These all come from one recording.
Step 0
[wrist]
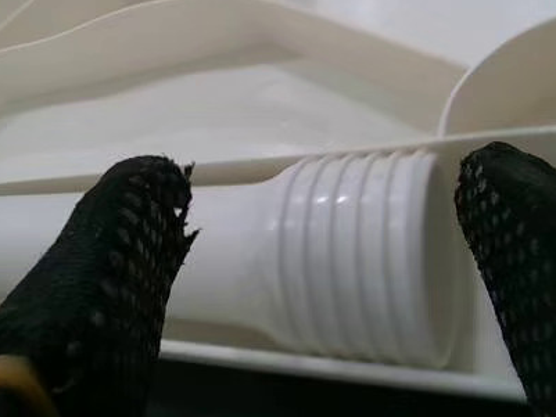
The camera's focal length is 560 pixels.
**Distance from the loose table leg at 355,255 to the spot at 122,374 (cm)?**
4.7cm

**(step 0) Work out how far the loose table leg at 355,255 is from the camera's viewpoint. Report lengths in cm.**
10.0cm

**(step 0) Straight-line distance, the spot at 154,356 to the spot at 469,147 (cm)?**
6.6cm

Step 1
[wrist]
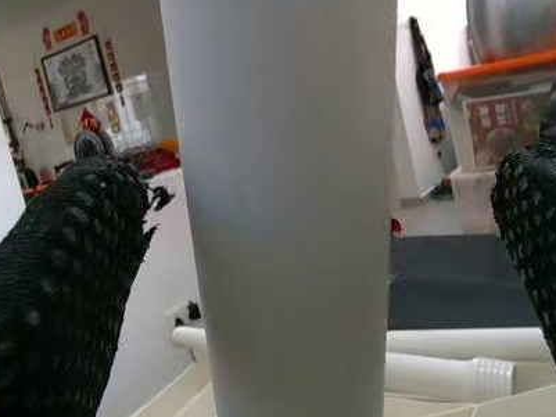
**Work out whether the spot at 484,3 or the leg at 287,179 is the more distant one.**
the spot at 484,3

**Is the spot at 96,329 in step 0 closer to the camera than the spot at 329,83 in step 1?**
yes

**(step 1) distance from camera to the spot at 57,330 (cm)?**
6.4cm

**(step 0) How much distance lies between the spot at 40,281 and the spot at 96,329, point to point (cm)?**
0.9cm

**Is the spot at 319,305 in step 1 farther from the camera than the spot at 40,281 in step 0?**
yes

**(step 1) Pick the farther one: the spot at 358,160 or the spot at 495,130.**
the spot at 495,130

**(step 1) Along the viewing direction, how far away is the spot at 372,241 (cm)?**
9.3cm

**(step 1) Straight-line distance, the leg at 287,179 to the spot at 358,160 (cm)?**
1.4cm

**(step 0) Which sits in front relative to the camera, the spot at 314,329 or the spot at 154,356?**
the spot at 154,356

